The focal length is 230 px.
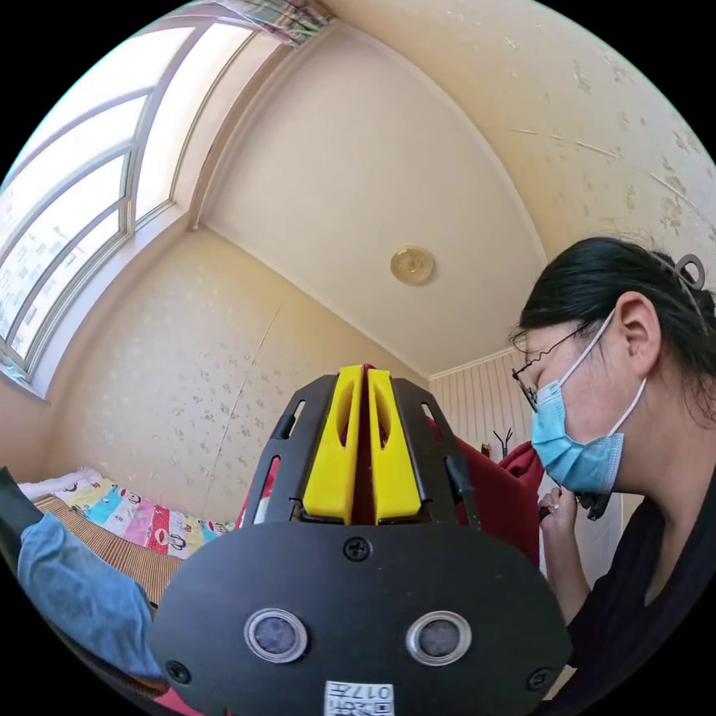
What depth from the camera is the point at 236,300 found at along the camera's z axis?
209.0 centimetres

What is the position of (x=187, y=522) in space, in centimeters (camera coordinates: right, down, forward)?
(-116.7, 107.6, 102.4)

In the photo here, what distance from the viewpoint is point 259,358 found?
82.51 inches

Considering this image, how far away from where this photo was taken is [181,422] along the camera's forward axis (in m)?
1.44

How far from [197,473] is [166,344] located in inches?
42.36

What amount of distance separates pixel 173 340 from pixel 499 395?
3705 mm

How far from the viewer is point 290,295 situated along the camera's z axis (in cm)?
255.8

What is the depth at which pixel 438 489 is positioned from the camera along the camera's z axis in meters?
0.06

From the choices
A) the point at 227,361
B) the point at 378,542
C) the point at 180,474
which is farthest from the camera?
the point at 227,361

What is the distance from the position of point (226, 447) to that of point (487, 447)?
111.13 inches

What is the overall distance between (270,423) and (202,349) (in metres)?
0.90

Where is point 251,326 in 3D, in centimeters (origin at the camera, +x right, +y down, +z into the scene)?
(-106.1, -32.0, 213.3)

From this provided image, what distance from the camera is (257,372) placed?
204.2cm

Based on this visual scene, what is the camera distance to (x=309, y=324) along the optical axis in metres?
2.62

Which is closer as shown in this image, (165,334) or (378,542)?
(378,542)

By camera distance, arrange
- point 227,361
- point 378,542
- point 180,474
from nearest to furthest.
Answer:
1. point 378,542
2. point 180,474
3. point 227,361

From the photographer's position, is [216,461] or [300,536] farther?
[216,461]

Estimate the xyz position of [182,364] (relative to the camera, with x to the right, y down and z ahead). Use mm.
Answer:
(-1468, 33, 1579)

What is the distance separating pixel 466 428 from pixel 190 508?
10.441 ft

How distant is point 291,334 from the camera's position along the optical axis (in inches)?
95.31

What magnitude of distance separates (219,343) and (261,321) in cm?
49.8

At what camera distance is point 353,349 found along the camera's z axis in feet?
9.77

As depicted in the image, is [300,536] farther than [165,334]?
No
